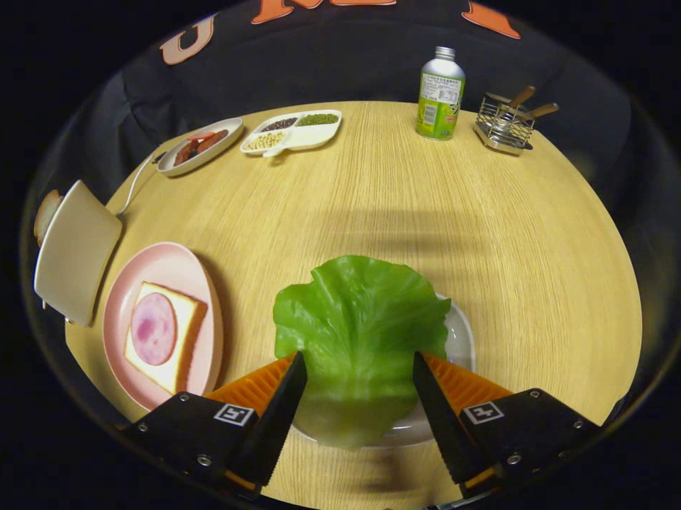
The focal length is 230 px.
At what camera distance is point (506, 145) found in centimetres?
24.9

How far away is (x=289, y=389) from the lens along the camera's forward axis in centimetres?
10.0

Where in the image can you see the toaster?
(74, 251)

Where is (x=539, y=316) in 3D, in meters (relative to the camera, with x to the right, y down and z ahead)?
(0.175, 0.061, 0.143)

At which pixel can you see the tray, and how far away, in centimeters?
(460, 341), 13.6 centimeters

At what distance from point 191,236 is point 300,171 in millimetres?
166

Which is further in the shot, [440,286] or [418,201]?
[418,201]

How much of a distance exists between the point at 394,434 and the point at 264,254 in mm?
206

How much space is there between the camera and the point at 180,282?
198 mm

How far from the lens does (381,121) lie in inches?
12.94

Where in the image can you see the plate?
[162, 265]

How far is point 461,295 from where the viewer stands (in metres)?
0.168

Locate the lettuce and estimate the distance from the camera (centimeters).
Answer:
(357,333), 13.1 centimeters

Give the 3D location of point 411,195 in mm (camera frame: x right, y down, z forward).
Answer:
(72, -71, 227)

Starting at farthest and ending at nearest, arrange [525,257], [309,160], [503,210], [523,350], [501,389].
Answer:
[309,160]
[503,210]
[525,257]
[523,350]
[501,389]

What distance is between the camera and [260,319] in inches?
7.24

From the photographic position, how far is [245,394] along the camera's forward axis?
3.36 inches

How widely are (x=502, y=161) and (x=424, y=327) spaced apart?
30.4 centimetres

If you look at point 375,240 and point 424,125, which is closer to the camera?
point 375,240

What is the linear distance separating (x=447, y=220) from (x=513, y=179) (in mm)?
147

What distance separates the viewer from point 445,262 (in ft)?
0.606

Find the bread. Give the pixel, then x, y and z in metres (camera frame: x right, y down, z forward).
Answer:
(179, 341), at (-0.140, 0.081, 0.150)
